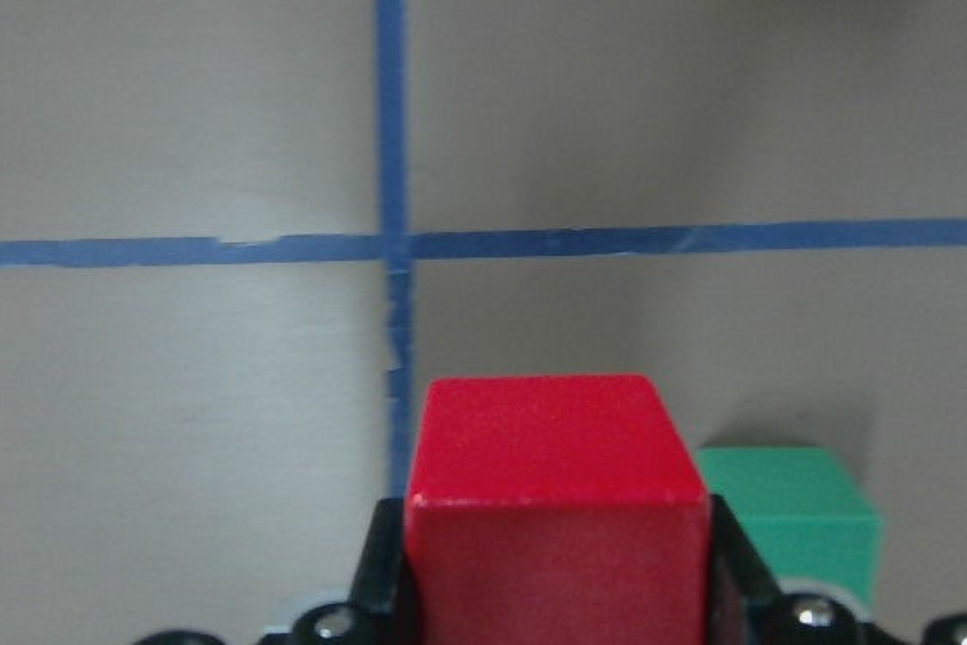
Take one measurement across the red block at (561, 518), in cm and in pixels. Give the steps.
Physical size ≈ 5.1 cm
Edges: (406, 518), (708, 518)
Size in the image = 708 - 406 = 302 px
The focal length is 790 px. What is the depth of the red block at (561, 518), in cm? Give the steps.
Depth = focal length · physical size / size in the image = 790 · 5.1 / 302 = 13.3 cm
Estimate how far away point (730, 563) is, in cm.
12.7
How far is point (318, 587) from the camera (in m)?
0.316
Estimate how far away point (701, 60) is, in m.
0.267
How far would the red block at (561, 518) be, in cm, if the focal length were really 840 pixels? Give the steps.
Depth = focal length · physical size / size in the image = 840 · 5.1 / 302 = 14.2 cm
